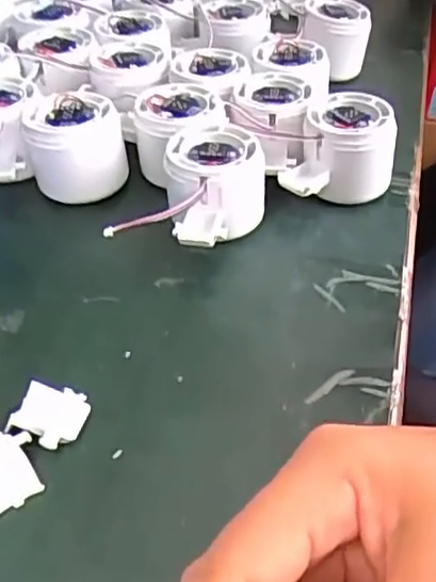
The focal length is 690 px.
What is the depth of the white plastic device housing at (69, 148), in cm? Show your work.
Opposite edges: (76, 90), (75, 205)
True size ≈ 7.3 cm
Size in pixels = sqrt((76 - 75)^2 + (205 - 90)^2) = 115 px
Depth = focal length * true size / size in pixels = 690 * 7.3 / 115 = 43.8 cm
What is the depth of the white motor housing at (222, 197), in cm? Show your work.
Opposite edges: (210, 126), (210, 247)
True size ≈ 7.2 cm
Size in pixels = 247 - 126 = 121 px
Depth = focal length * true size / size in pixels = 690 * 7.2 / 121 = 41.1 cm
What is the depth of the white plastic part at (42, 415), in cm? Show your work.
Opposite edges: (22, 400), (83, 427)
True size ≈ 3.0 cm
Size in pixels = sqrt((83 - 22)^2 + (427 - 400)^2) = 67 px
Depth = focal length * true size / size in pixels = 690 * 3.0 / 67 = 30.9 cm
